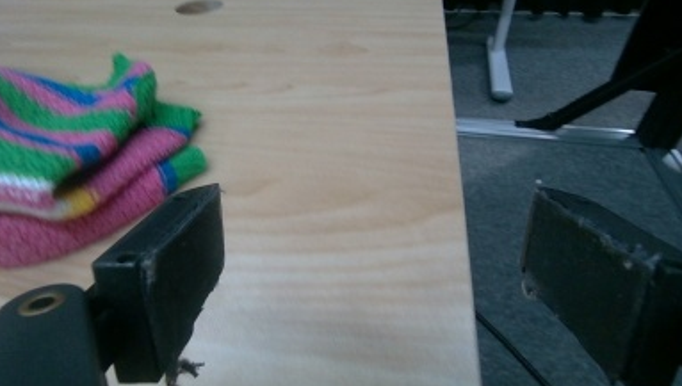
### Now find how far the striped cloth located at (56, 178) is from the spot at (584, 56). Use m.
About 1.871 m, straight-line.

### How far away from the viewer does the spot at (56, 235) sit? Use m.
The camera is 0.154 m from the spot at (56, 235).

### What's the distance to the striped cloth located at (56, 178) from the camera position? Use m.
Close to 0.135 m.

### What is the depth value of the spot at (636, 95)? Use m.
The camera is 1.315 m from the spot at (636, 95).

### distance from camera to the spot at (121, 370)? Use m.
It's 0.067 m away.

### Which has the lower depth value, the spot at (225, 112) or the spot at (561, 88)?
The spot at (225, 112) is closest.

